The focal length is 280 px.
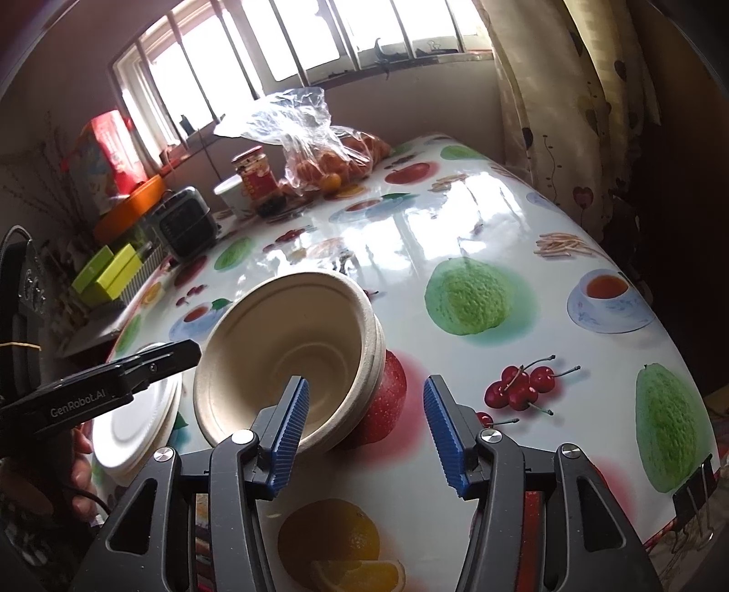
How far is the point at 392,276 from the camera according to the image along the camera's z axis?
26.4 centimetres

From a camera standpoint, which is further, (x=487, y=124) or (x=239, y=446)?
(x=487, y=124)

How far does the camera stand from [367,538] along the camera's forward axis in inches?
4.66

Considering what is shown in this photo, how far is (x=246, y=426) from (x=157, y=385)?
0.618ft

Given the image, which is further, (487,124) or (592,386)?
(487,124)

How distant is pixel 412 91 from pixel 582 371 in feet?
2.305

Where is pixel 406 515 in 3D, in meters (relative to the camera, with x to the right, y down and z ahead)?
(0.024, 0.113, 0.123)

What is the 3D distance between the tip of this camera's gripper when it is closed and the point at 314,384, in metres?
0.071

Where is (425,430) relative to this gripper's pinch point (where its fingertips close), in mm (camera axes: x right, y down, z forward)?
(37, 36, 28)

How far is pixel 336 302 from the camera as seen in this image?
0.182m

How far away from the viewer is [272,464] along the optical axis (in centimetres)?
6.9

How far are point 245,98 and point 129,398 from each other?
81.5 cm

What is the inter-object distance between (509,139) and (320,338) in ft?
2.342

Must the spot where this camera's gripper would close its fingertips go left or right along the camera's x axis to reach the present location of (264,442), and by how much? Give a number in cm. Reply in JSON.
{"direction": "left", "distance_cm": 3.1}

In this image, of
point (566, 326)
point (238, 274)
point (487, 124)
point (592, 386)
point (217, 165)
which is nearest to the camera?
point (592, 386)

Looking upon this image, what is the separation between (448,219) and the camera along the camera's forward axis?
301 mm

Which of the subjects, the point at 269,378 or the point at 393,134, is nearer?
the point at 269,378

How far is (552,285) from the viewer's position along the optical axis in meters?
0.189

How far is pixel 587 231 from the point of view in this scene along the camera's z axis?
0.380m

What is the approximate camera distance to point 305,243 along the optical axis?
36.6 cm

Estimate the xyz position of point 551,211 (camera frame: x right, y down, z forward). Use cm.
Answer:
(21.0, -11.1, 24.9)

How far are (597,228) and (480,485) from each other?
0.539 metres

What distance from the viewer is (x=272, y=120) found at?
1.465 feet

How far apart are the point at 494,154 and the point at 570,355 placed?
697mm

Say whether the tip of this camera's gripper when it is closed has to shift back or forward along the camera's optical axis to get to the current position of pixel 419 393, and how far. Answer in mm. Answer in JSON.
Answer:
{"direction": "forward", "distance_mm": 46}

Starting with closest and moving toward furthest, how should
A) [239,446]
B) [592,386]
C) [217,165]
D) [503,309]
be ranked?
[239,446] < [592,386] < [503,309] < [217,165]

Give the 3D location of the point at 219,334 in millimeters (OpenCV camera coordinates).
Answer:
(-105, 18, 187)
